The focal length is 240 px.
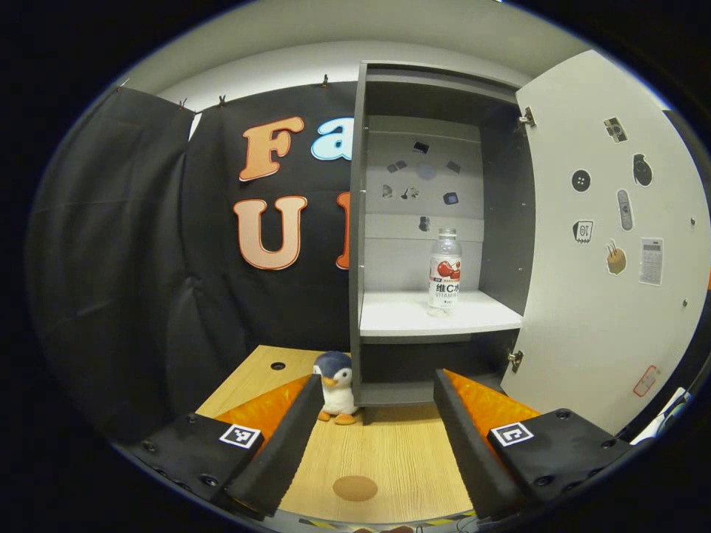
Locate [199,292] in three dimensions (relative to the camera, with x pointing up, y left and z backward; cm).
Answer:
(-12.7, 69.3, -87.8)

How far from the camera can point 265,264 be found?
0.894 m

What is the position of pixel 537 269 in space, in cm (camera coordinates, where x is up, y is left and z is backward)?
(-0.4, -33.7, -34.7)

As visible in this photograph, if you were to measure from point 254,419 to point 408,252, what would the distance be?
0.631 meters

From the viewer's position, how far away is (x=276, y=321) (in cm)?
93.3

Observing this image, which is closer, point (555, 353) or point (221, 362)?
point (555, 353)

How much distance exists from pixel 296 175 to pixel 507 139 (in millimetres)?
734

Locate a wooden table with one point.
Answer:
(385,459)

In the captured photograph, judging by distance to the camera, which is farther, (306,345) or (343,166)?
(306,345)

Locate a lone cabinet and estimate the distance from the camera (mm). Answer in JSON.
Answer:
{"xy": [496, 215], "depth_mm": 544}

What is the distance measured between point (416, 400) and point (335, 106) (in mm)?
1176

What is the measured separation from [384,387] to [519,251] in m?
0.463

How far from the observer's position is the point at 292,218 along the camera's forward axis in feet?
2.806

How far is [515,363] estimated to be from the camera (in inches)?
14.39

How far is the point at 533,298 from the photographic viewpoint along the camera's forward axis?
1.149 feet

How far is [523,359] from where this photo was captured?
0.341 metres

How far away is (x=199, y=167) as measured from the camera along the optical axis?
32.74 inches

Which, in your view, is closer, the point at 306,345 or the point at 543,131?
the point at 543,131

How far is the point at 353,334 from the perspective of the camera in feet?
1.319
